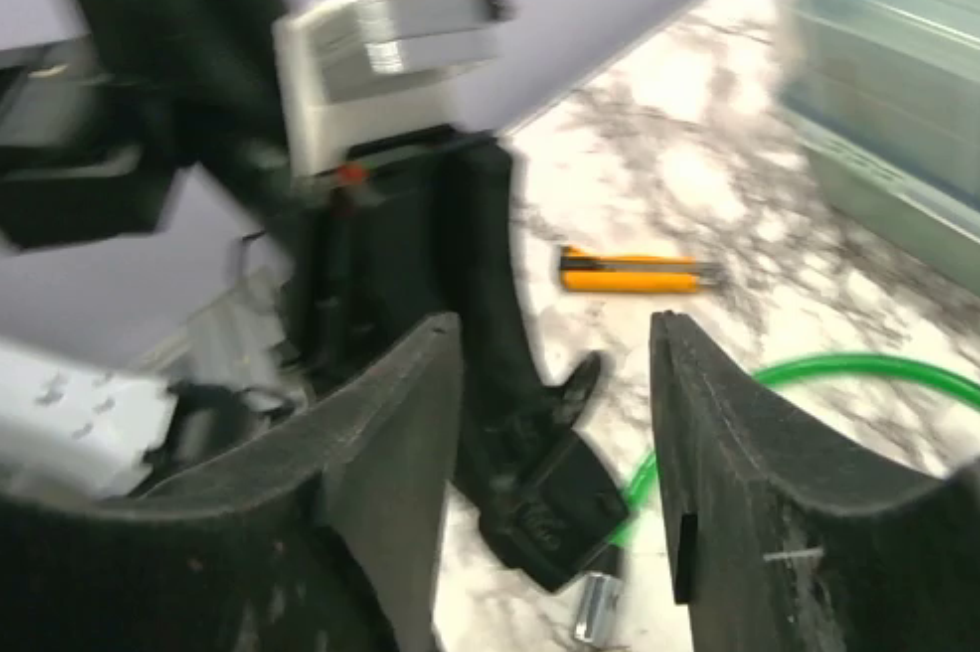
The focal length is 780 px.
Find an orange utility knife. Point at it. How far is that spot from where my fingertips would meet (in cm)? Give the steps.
Where the fingertips would meet: pixel (559, 332), depth ≈ 14.9 cm
Orange utility knife: pixel (581, 273), depth ≈ 62.7 cm
Forward = object depth − fingertip depth = 62.7 − 14.9 = 47.8 cm
Right of the fingertips ≈ -0.2 cm
Down from the fingertips ≈ 1.5 cm
Straight-line distance = √(forward² + right² + down²) = √(47.8² + (-0.2)² + 1.5²) = 47.8 cm
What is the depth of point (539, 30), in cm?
81.9
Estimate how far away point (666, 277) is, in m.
0.595
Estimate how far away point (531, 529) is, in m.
0.263
